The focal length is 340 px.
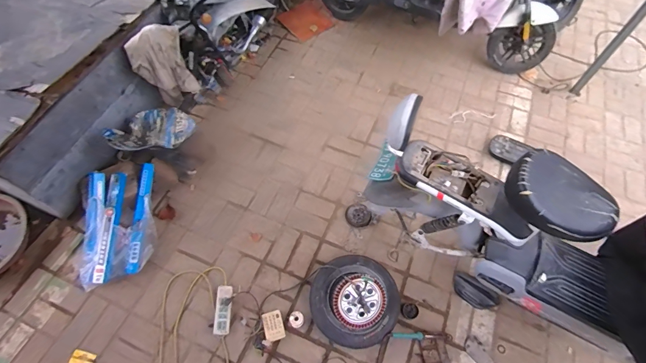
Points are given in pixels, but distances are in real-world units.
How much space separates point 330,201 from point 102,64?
115.1cm

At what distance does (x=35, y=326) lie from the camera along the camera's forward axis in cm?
135.2

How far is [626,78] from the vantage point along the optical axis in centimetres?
192.2

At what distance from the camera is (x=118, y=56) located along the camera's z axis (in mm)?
1518

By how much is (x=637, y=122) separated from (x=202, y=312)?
7.630ft

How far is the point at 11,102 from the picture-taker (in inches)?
50.32

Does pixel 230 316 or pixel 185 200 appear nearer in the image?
pixel 230 316

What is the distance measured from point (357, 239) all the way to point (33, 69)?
1.535 meters

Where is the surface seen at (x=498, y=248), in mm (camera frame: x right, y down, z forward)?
(588, 223, 1139)

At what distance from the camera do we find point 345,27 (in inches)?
85.26

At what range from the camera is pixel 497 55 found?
1.935 meters

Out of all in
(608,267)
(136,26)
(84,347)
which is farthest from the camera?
(136,26)

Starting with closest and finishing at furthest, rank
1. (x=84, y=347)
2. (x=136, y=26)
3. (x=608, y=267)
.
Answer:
1. (x=608, y=267)
2. (x=84, y=347)
3. (x=136, y=26)

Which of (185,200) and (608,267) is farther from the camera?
(185,200)

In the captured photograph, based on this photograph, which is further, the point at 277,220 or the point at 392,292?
the point at 277,220

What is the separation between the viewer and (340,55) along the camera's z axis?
2.061 m

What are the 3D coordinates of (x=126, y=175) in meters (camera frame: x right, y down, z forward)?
(-0.858, -0.025, 1.486)

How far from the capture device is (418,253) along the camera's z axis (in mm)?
1487

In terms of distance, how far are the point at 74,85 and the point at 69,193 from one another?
0.491m

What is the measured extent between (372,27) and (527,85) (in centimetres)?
99.6

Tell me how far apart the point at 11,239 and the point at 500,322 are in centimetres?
241.9

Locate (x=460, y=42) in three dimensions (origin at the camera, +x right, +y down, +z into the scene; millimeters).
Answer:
(850, -858, 2105)

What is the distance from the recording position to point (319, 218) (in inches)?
61.38
